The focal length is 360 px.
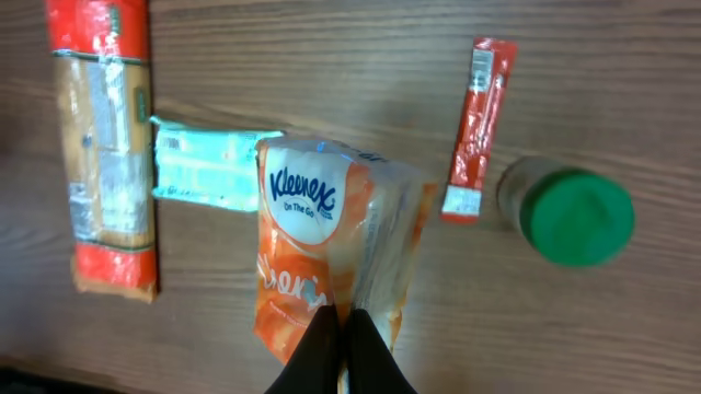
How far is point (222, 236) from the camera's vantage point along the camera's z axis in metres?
0.368

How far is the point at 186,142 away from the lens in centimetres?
32.5

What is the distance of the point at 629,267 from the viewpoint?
0.316 m

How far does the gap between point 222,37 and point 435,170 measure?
0.737 ft

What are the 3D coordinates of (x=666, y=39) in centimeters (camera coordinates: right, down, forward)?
(24.5, -11.9, 27.0)

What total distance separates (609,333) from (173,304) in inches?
17.71

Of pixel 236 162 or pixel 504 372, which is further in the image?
pixel 504 372

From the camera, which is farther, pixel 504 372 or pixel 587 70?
pixel 504 372

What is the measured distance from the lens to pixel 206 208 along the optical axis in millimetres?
362

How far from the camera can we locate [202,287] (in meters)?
0.387

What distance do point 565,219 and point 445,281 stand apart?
0.457ft

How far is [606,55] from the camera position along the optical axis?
0.278m

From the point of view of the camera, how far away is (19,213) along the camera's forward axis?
0.396 metres

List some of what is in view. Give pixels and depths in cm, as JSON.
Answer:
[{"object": "tissue pack", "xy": [328, 236], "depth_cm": 9.3}]

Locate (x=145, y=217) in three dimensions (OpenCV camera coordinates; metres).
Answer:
(-0.201, 0.022, 0.351)

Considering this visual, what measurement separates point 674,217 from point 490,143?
17.0cm

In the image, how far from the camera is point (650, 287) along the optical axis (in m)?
0.318

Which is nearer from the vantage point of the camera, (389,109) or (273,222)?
(273,222)
